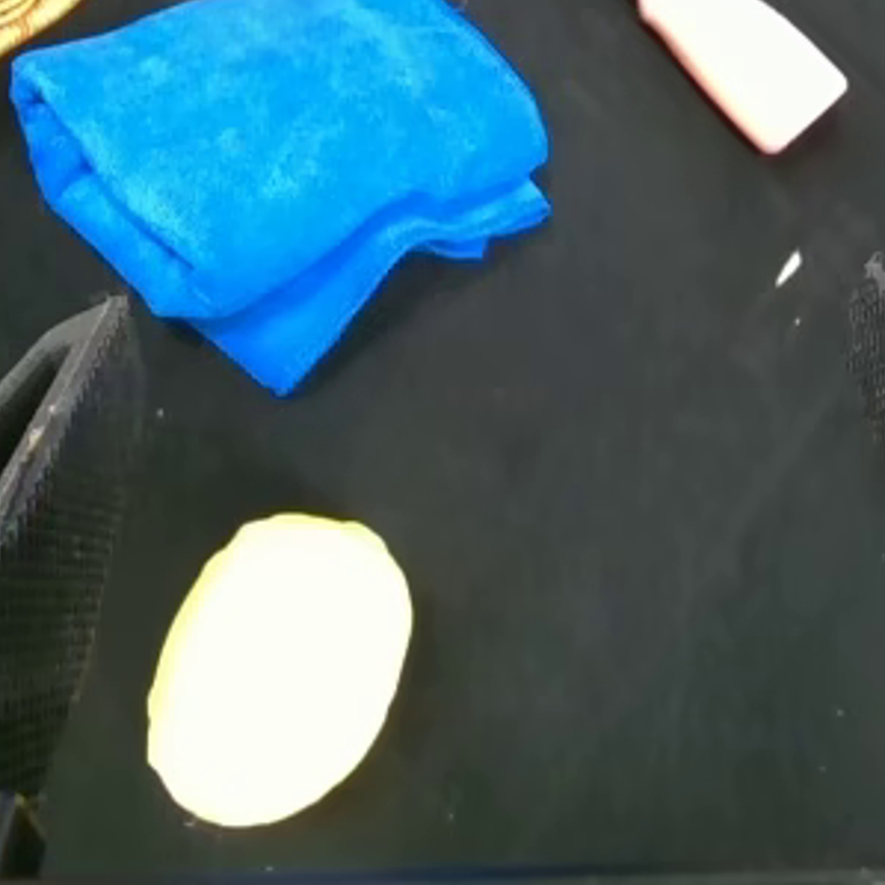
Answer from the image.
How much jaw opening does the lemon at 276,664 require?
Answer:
5.8 cm
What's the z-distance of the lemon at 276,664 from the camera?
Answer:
23.2 cm
